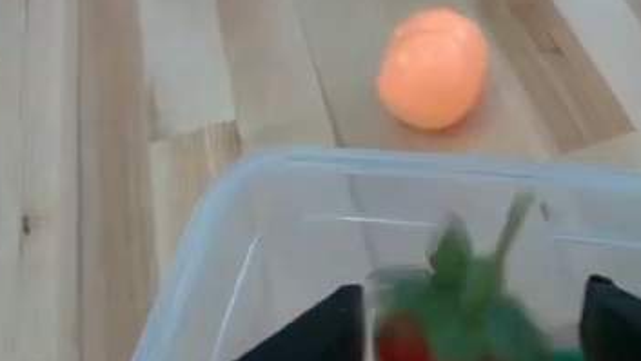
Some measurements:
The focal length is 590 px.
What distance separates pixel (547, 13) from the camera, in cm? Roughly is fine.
approximately 30 cm

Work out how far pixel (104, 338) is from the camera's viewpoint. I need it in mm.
approximately 249 mm

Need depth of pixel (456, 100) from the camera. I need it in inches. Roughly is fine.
approximately 10 in

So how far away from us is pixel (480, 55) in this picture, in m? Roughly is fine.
approximately 0.25 m

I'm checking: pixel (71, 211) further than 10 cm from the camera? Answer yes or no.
yes

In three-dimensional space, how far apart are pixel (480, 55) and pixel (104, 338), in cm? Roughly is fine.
approximately 19 cm

